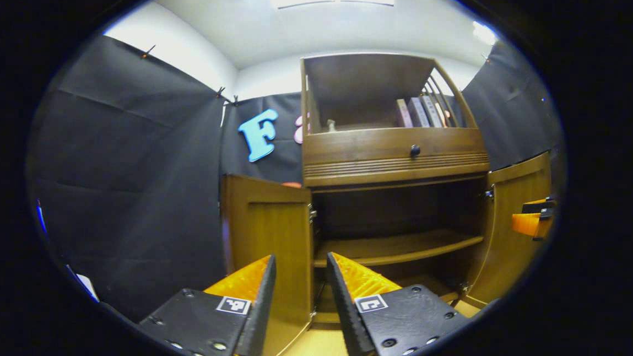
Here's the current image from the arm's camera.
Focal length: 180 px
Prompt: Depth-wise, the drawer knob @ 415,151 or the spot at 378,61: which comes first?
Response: The drawer knob @ 415,151 sits closer.

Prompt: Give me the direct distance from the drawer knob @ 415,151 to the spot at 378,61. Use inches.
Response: Roughly 18.5 inches in a straight line.

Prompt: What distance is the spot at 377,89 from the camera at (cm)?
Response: That's 67.7 centimeters.

